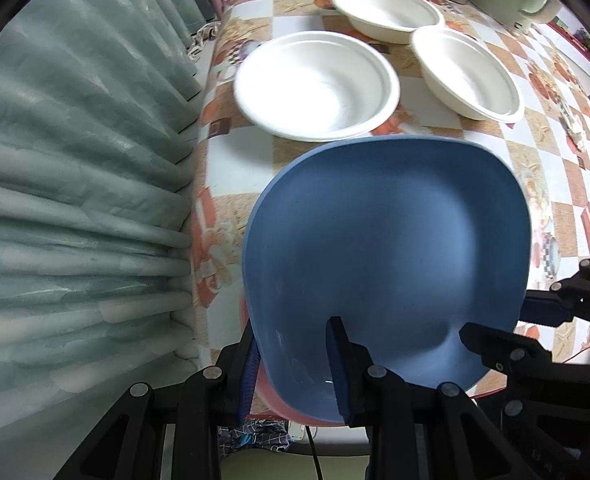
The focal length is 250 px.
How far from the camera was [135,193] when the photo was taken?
1.735 ft

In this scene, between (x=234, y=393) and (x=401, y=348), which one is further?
(x=401, y=348)

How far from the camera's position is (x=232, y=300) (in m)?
0.200

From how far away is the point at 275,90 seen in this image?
199mm

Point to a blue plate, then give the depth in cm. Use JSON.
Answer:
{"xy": [385, 245], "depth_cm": 11.7}

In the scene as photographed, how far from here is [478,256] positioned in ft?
0.375

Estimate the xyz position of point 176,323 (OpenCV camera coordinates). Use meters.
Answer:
(-0.404, 0.277, 0.744)

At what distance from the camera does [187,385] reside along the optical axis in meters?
0.061

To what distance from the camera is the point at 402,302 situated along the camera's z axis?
0.394 feet

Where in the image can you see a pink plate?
(287, 411)

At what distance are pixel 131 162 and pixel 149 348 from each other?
0.502 metres

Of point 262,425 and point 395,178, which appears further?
point 262,425

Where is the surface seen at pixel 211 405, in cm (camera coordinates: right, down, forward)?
(-2.5, 4.8, 5.8)

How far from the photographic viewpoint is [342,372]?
2.93 inches

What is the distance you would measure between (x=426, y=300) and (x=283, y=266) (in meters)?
0.080

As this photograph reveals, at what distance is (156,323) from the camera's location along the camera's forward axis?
0.659 meters

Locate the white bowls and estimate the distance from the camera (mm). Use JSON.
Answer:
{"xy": [316, 84], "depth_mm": 220}

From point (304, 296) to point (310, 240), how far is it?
2.6cm

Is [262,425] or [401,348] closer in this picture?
[401,348]

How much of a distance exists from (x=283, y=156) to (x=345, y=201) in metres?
0.123
